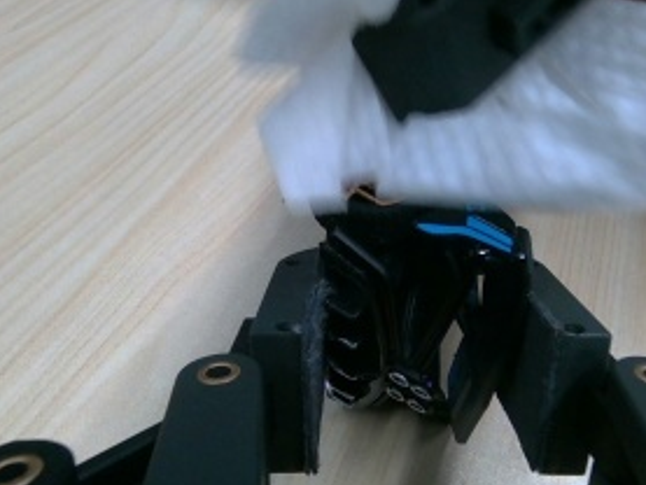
As the crow flies, the wipe at (579, 117) to pixel (208, 411) is 0.062 metres.
As the crow flies, pixel (474, 271) to pixel (19, 54) is 0.242 metres.
As the crow flies, pixel (425, 271) to pixel (220, 94) is 0.158 metres.
As the crow flies, pixel (504, 22) to pixel (3, 92) is 0.220 metres.
